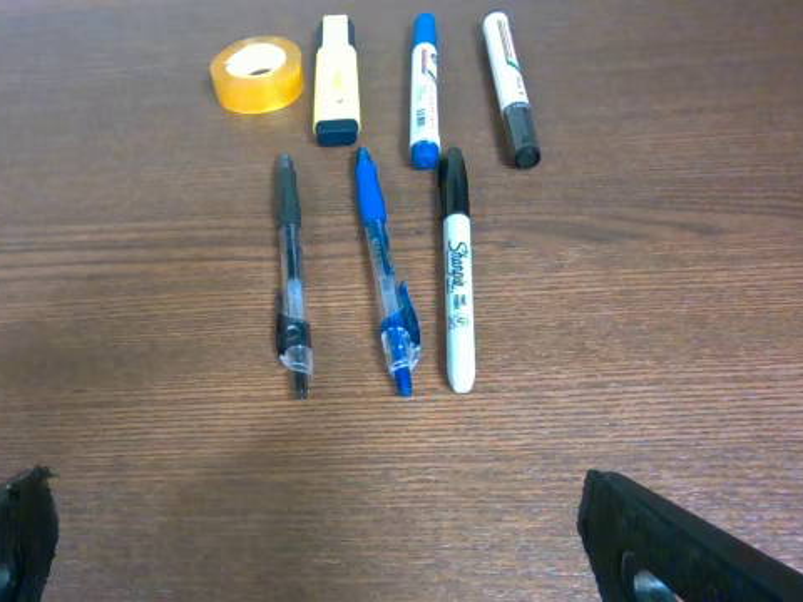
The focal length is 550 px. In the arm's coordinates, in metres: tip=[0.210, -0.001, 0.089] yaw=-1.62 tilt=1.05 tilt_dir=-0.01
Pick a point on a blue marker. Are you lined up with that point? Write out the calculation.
Blue marker: pixel (422, 64)
Where the gripper would land if lowered vertically: (345, 587)
Error right in the picture ≈ 0.052 m
Error up in the picture ≈ 0.272 m
Picture right, in the arm's axes = (cos(yaw), sin(yaw)) = (cos(-1.62), sin(-1.62)) = (-0.049, -0.999)
Picture up, in the arm's axes = (-sin(yaw), cos(yaw)) = (0.999, -0.049)
Move = error right · picture right + error up · picture up = 0.052 · (-0.049, -0.999) + 0.272 · (0.999, -0.049) = (0.269, -0.065) m
New position = tip + move = (0.210, -0.001) + (0.269, -0.065) = (0.479, -0.066) m
Length of the move = √(0.269² + (-0.065)²) = 0.277 m
Lined up (within 0.02 m)? 0.277 ≥ 0.02, so no
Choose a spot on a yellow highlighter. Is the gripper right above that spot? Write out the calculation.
Yellow highlighter: pixel (337, 106)
Where the gripper would land if lowered vertically: (345, 587)
Error right in the picture ≈ 0.001 m
Error up in the picture ≈ 0.237 m
Picture right, in the arm's axes = (cos(yaw), sin(yaw)) = (cos(-1.62), sin(-1.62)) = (-0.049, -0.999)
Picture up, in the arm's axes = (-sin(yaw), cos(yaw)) = (0.999, -0.049)
Move = error right · picture right + error up · picture up = 0.001 · (-0.049, -0.999) + 0.237 · (0.999, -0.049) = (0.237, -0.013) m
New position = tip + move = (0.210, -0.001) + (0.237, -0.013) = (0.447, -0.014) m
Length of the move = √(0.237² + (-0.013)²) = 0.237 m
Lined up (within 0.02 m)? 0.237 ≥ 0.02, so no
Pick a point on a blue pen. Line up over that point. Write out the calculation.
Blue pen: pixel (400, 328)
Where the gripper would land if lowered vertically: (345, 587)
Error right in the picture ≈ 0.025 m
Error up in the picture ≈ 0.093 m
Picture right, in the arm's axes = (cos(yaw), sin(yaw)) = (cos(-1.62), sin(-1.62)) = (-0.049, -0.999)
Picture up, in the arm's axes = (-sin(yaw), cos(yaw)) = (0.999, -0.049)
Move = error right · picture right + error up · picture up = 0.025 · (-0.049, -0.999) + 0.093 · (0.999, -0.049) = (0.092, -0.030) m
New position = tip + move = (0.210, -0.001) + (0.092, -0.030) = (0.302, -0.031) m
Length of the move = √(0.092² + (-0.030)²) = 0.097 m
Lined up before the move (within 0.02 m)? 0.097 ≥ 0.02, so no
